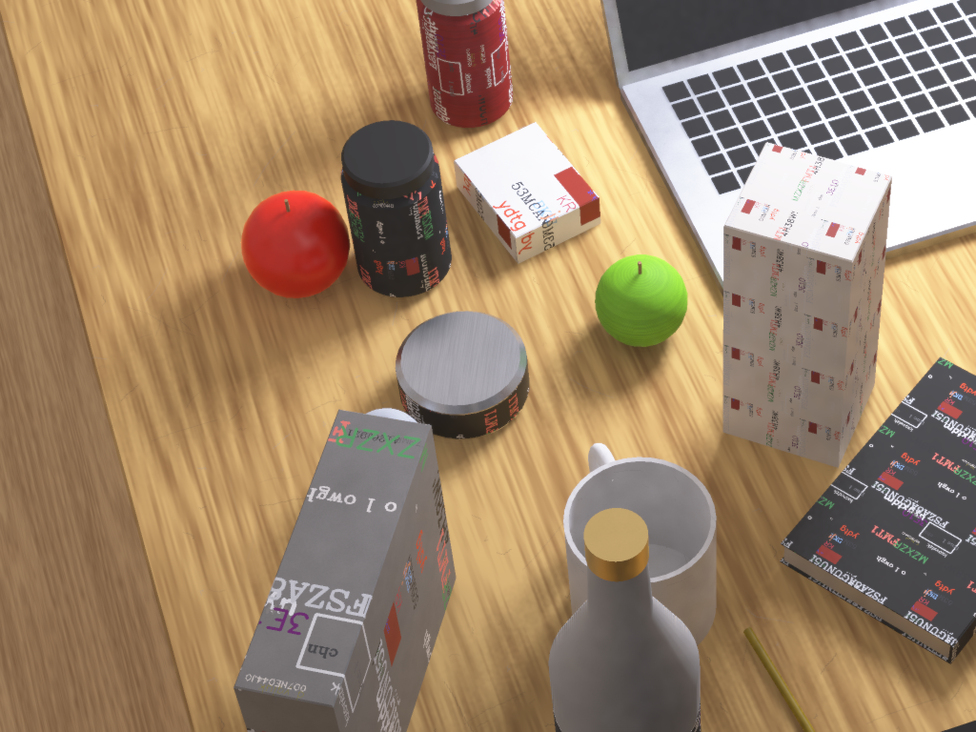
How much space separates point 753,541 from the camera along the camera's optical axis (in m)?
1.429

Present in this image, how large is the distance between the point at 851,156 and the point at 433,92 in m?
0.297

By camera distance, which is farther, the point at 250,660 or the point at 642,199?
the point at 642,199

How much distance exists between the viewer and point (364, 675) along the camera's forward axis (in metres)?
1.249

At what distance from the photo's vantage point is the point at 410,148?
4.921 feet

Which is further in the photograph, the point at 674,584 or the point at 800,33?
the point at 800,33

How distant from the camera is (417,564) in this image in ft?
4.353

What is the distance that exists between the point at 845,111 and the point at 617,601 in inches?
25.02

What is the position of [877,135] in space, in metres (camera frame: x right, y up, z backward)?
(0.270, 0.160, -1.612)

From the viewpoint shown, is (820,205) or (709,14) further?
(709,14)

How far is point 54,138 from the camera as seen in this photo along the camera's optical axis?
169.2cm

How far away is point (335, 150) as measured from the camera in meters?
1.663

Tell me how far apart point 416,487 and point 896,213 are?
45.1 cm

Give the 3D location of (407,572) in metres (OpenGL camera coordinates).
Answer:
(-0.045, -0.116, -1.305)

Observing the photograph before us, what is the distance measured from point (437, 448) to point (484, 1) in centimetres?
31.3

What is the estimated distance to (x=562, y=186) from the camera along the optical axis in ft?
5.203

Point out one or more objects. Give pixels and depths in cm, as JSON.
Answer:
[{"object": "jar", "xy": [396, 209], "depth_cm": 149.6}, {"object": "box", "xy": [527, 193], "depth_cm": 158.5}]

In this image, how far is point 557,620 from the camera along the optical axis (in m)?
1.405
